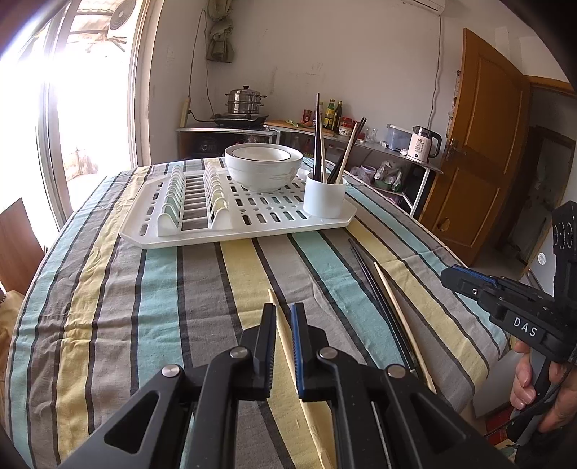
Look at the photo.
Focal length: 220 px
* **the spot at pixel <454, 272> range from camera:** 152 mm
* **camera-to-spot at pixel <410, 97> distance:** 1220 mm
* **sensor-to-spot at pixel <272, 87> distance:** 1419 mm
